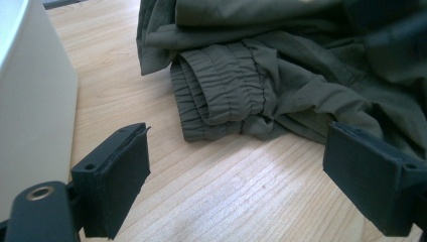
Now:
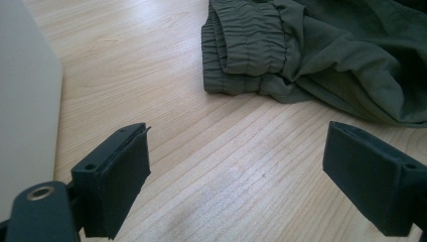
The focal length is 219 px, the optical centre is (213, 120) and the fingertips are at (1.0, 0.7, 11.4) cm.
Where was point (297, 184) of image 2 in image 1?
[295, 195]
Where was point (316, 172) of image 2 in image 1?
[313, 185]
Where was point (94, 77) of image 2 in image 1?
[106, 87]
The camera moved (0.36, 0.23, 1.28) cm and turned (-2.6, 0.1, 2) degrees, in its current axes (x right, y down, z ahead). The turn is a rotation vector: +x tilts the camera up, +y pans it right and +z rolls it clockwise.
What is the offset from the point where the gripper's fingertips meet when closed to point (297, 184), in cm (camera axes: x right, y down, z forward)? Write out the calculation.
Match in image 1: (295, 195)
Lens distortion: small
Without the rotation = (295, 195) rotated by (2.6, -0.1, -2) degrees = (296, 181)
Disparity in y = 181 - 184 = -3 px, too small to triangulate
Depth by eye ≈ 14.7 cm
Right of the camera = (x - centre x) * depth / focal length = (297 - 213) * 14.7 / 219 = 5.6 cm
Down from the camera = (y - centre y) * depth / focal length = (184 - 120) * 14.7 / 219 = 4.3 cm
From the fingertips = (right, down, depth) - fingertips = (5.6, 4.3, 14.7) - (1.0, 0.7, 11.4) = (4.6, 3.6, 3.3) cm
Would the fingertips close on that exact spot? no
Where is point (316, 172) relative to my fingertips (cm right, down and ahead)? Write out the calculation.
Match in image 1: (313, 185)
Lens distortion: small
Without the rotation = (313, 185) rotated by (2.6, -0.1, -2) degrees = (313, 171)
Disparity in x = 313 - 316 = -3 px, too small to triangulate
Depth by eye ≈ 15.1 cm
Right of the camera = (x - centre x) * depth / focal length = (316 - 213) * 15.1 / 219 = 7.1 cm
Down from the camera = (y - centre y) * depth / focal length = (172 - 120) * 15.1 / 219 = 3.6 cm
From the fingertips = (right, down, depth) - fingertips = (7.1, 3.6, 15.1) - (1.0, 0.7, 11.4) = (6.1, 2.9, 3.7) cm
Would the fingertips close on that exact spot? no
